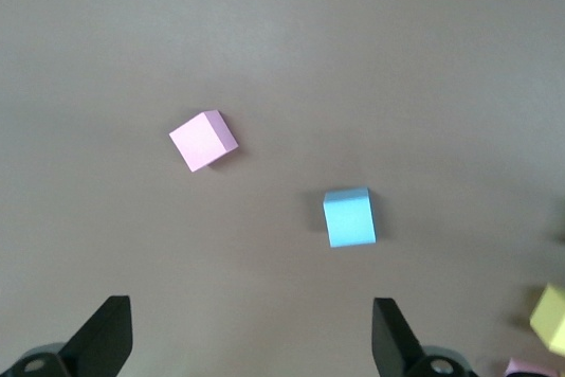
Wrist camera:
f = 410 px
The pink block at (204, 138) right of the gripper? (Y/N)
N

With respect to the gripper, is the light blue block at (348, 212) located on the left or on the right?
right

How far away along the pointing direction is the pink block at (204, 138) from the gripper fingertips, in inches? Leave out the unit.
15.9

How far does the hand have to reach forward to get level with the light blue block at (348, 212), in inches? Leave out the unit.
14.6

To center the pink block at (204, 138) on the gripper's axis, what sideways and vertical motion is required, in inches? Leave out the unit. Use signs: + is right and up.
-3.5, 2.6

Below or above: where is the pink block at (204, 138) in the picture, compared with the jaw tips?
above

